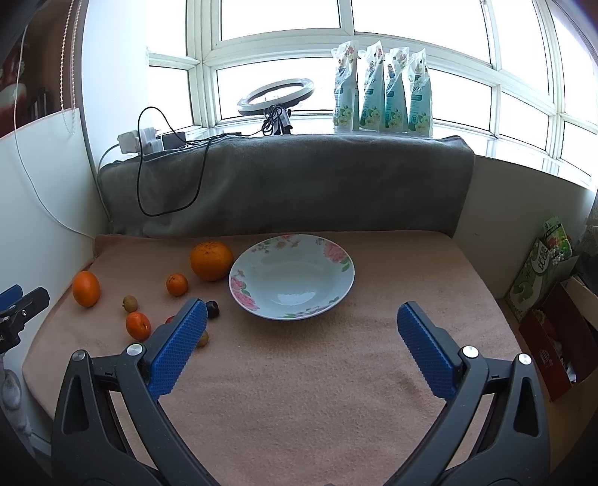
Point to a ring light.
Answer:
(277, 95)

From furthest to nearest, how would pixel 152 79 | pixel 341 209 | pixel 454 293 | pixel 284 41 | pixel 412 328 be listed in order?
pixel 284 41 > pixel 152 79 > pixel 341 209 > pixel 454 293 > pixel 412 328

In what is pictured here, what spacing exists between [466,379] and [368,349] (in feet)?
0.69

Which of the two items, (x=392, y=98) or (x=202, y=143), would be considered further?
(x=392, y=98)

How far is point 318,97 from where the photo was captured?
982 mm

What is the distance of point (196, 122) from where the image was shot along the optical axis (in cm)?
97.6

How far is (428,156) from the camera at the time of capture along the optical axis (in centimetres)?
33.4

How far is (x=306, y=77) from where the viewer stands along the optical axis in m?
0.93

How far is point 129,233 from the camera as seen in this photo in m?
0.46

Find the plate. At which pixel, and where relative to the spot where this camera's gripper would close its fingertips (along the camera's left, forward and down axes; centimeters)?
(292, 276), offset (1.4, 22.4, 2.6)

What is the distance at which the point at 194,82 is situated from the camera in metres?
0.86

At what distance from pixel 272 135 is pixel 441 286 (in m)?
0.38

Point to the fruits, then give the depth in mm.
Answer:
(211,261), 333 mm

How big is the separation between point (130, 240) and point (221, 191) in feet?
0.97

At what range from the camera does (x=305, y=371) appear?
0.22 m

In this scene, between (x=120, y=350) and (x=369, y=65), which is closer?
(x=120, y=350)

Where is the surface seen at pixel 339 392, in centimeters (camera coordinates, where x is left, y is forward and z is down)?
(-4.0, 19.4, 16.1)

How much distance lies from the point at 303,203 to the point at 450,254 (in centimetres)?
29.2

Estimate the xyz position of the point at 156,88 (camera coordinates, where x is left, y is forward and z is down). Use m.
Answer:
(0.576, 0.646, -0.589)

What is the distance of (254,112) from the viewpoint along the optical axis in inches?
22.33
